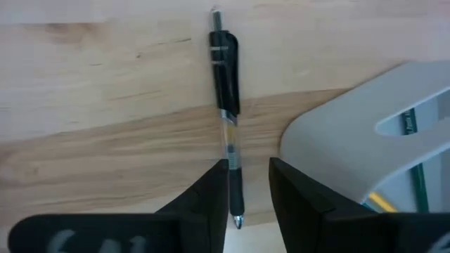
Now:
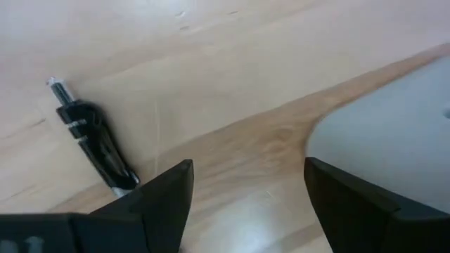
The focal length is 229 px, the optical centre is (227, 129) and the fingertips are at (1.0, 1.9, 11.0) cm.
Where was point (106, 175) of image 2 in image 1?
[221, 99]
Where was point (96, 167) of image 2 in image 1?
[217, 90]
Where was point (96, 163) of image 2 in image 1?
[219, 86]
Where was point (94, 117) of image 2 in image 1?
[234, 47]
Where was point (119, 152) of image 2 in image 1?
[236, 84]
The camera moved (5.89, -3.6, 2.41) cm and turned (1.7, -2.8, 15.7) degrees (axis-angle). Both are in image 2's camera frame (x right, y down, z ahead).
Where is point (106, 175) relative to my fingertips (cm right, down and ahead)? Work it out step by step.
In image 1: (221, 99)
Lens distortion: small
With the camera's turn undone = (221, 99) rotated by (-1.7, 2.8, -15.7) degrees = (225, 107)
Disparity in x = 225 − 106 = 119 px
Pixels from centre = 225 − 227 = -2 px
Depth = (focal length × move right − pixels from centre × move ahead) / disparity = (229 × 5.89 − (-2) × 2.41) / 119 = (1348.81 − (-4.82)) / 119 = 1353.63 / 119 = 11.4 cm
Right of the camera = (x − centre x) × depth / focal length = (106 − 227) × 11.4 / 229 = -6.0 cm
Down from the camera = (y − centre y) × depth / focal length = (175 − 129) × 11.4 / 229 = 2.3 cm
Offset = (right, down, depth) − fingertips = (-6.0, 2.3, 11.4) − (1.0, 1.9, 11.0) = (-7.0, 0.4, 0.4) cm
Between the fingers? no
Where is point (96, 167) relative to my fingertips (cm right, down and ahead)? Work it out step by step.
In image 1: (217, 90)
Lens distortion: small
With the camera's turn undone = (217, 90) rotated by (-1.7, 2.8, -15.7) degrees = (219, 100)
Disparity in x = 219 − 96 = 123 px
Pixels from centre = 219 − 227 = -8 px
Depth = (focal length × move right − pixels from centre × move ahead) / disparity = (229 × 5.89 − (-8) × 2.41) / 123 = (1348.81 − (-19.28)) / 123 = 1368.09 / 123 = 11.1 cm
Right of the camera = (x − centre x) × depth / focal length = (96 − 227) × 11.1 / 229 = -6.3 cm
Down from the camera = (y − centre y) × depth / focal length = (167 − 129) × 11.1 / 229 = 1.8 cm
Offset = (right, down, depth) − fingertips = (-6.3, 1.8, 11.1) − (1.0, 1.9, 11.0) = (-7.3, -0.1, 0.1) cm
Between the fingers? no
